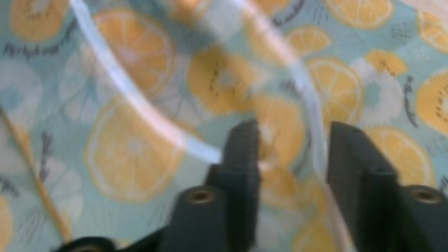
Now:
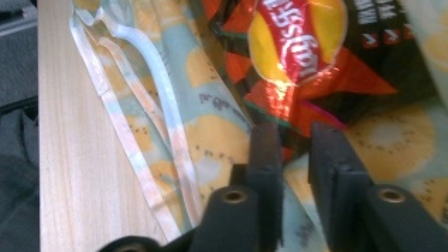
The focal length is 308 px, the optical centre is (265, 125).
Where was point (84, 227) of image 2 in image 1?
out of view
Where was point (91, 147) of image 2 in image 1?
out of view
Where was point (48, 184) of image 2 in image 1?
out of view
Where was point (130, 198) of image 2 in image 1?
out of view
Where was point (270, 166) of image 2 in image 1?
on the gripper
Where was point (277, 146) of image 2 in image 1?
on the gripper
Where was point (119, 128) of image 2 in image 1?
out of view
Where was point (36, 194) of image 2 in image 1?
out of view
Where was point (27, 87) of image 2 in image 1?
out of view
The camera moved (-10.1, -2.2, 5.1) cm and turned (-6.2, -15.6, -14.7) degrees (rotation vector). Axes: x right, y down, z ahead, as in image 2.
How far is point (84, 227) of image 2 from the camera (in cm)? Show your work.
Same point in image 1: out of view, so can't triangulate
Depth ≈ 15.4 cm
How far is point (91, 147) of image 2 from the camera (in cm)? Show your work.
Same point in image 1: out of view, so can't triangulate
Depth ≈ 17.1 cm
